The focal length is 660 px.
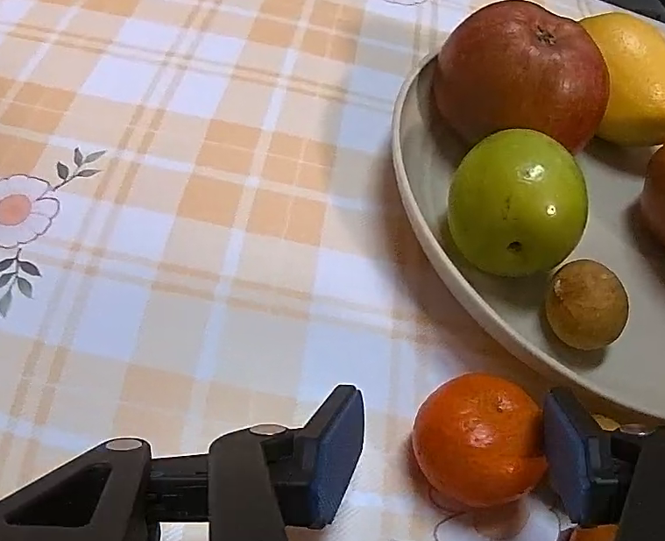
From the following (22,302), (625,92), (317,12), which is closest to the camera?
(22,302)

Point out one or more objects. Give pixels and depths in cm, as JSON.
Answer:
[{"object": "tangerine", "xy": [478, 437], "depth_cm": 15.4}, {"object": "grey plate", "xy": [649, 364], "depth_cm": 20.7}, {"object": "green apple", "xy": [516, 200], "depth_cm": 18.8}, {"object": "lemon", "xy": [640, 79], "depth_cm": 23.8}]

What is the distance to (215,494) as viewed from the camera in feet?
0.287

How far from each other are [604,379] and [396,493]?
0.269 ft

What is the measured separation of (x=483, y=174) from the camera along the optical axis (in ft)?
0.630

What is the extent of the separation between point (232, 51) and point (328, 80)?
44 mm

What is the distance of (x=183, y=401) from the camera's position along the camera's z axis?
17.6cm

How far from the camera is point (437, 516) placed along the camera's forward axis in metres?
0.168

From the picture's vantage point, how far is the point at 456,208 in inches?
7.80

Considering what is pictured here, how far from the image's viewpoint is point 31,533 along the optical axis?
71 millimetres

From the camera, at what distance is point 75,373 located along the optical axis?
0.173 meters

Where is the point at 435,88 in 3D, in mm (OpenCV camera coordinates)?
(37, -68, 237)

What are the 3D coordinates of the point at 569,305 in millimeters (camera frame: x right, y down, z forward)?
(72, 11, 191)

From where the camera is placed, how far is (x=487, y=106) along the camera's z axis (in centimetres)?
21.8

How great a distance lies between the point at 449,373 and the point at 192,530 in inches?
3.56

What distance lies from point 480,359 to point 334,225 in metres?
0.066

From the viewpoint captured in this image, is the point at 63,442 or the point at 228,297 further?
the point at 228,297

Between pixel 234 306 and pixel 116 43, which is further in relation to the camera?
pixel 116 43
